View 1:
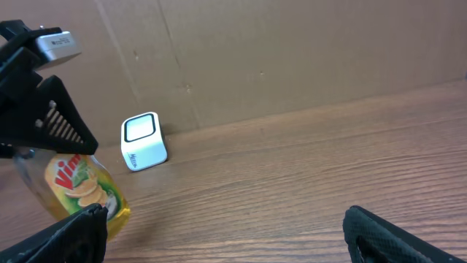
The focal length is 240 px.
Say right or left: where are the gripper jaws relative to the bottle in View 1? right
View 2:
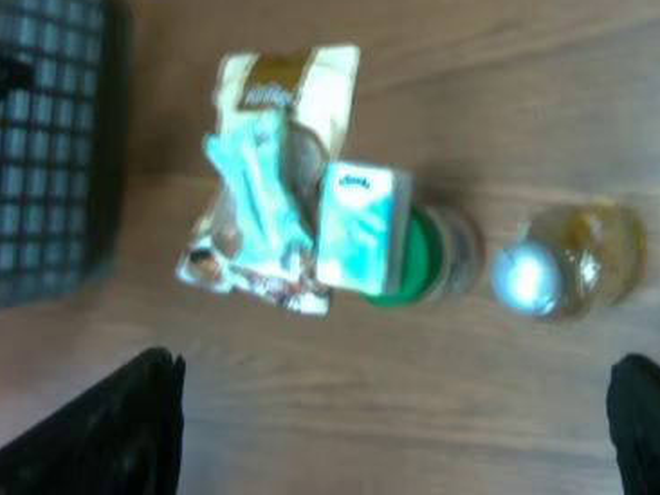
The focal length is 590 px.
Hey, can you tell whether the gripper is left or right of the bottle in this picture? left
